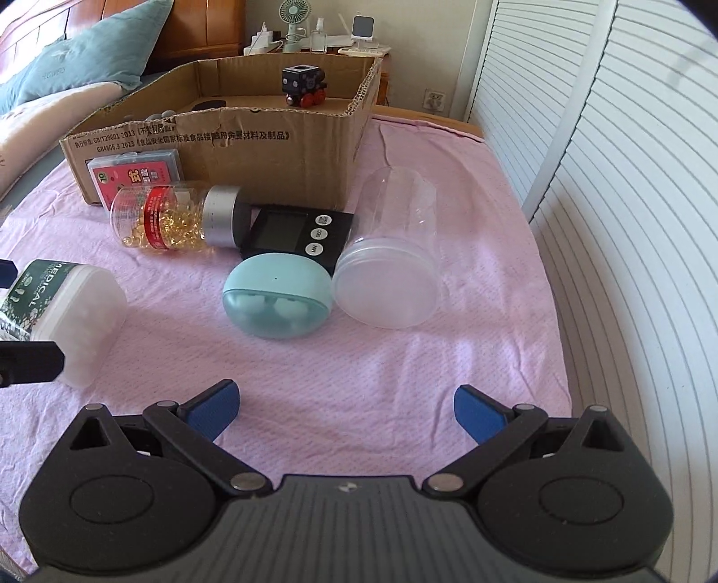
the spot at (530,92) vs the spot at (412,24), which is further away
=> The spot at (412,24).
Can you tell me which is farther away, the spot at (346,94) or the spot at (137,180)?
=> The spot at (346,94).
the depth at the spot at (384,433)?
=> 144 mm.
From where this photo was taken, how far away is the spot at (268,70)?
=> 340 mm.
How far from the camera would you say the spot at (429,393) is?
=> 156 mm.
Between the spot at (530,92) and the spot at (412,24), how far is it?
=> 620 mm.
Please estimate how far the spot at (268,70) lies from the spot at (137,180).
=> 258 mm.
